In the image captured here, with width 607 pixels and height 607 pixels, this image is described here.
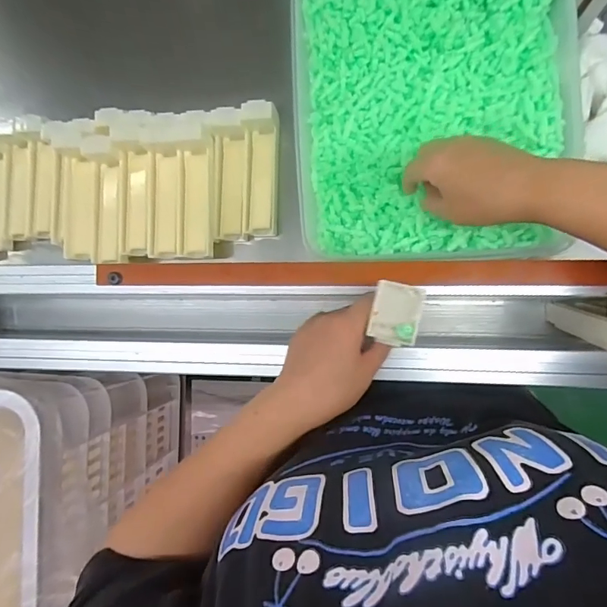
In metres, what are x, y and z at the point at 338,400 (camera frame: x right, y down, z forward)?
(0.026, 0.072, 0.319)

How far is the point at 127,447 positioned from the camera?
573 millimetres

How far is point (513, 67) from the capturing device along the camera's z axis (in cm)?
39.9

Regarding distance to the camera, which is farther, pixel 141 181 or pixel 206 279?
pixel 141 181

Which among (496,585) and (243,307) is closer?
(496,585)

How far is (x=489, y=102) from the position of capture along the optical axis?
0.410 meters

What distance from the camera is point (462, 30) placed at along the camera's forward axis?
417 mm

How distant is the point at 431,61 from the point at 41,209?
1.581 feet

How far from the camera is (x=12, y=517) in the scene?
0.394 m

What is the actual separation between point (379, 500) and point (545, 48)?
41.5cm

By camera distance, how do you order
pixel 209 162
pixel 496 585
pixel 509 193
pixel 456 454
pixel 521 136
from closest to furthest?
1. pixel 496 585
2. pixel 456 454
3. pixel 509 193
4. pixel 521 136
5. pixel 209 162

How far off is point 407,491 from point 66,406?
372 millimetres

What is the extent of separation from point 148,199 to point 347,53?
26.4cm

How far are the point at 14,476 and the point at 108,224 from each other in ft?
0.892

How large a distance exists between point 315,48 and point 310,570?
442 millimetres

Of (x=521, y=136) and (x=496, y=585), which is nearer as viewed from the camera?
(x=496, y=585)

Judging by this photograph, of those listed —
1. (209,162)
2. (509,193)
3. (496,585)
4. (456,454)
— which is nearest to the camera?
(496,585)

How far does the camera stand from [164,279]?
1.307 feet

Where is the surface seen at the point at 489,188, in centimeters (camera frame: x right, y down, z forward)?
(13.3, -8.2, 30.9)

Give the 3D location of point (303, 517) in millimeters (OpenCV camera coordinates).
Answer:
(0, 118, 239)

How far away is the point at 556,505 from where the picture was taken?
20.7 cm

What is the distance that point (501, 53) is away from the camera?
1.321 ft

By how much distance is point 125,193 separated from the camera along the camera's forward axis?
1.634 feet
